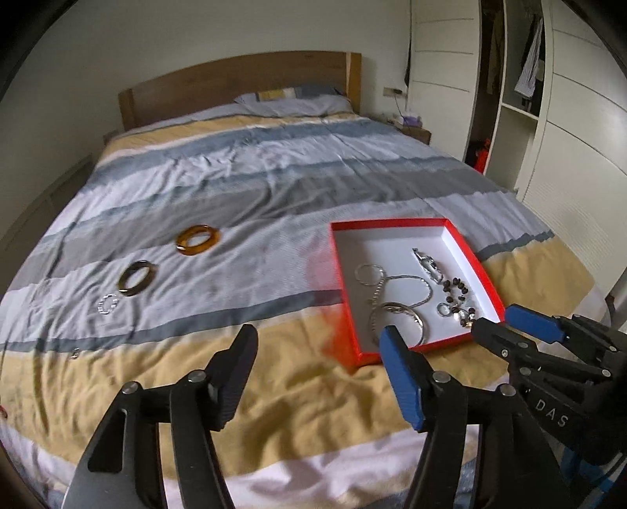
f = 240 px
How far is the red box @ (474, 259) from me, looking through this camera?
=> approximately 30.4 centimetres
Can you estimate how far the wooden headboard @ (235, 86) is from the red box @ (474, 259)?
=> approximately 178.5 centimetres
How much is the distance from the striped bedspread @ (274, 176) to the spot at pixel (236, 111)?
=> approximately 101.3 centimetres
The wooden headboard @ (235, 86) is less than 70 centimetres from camera, true?
=> no
From the camera's point of view, which is nearer: the spot at pixel (424, 370) or the spot at pixel (468, 194)?
=> the spot at pixel (424, 370)
